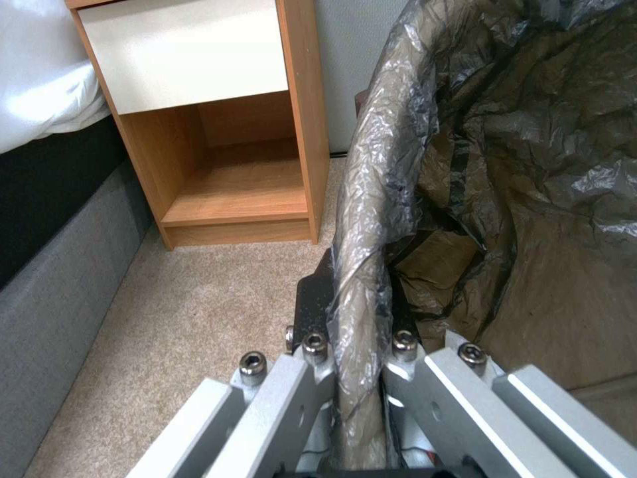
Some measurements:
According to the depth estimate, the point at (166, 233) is 765 mm from the camera.
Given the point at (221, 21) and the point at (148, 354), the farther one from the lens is the point at (148, 354).
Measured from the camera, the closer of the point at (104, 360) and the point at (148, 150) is the point at (104, 360).
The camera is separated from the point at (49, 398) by 532 mm.
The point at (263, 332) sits 596 mm from the camera.
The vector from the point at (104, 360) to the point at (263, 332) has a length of 304 mm.
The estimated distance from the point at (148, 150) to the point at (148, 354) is 331 mm.
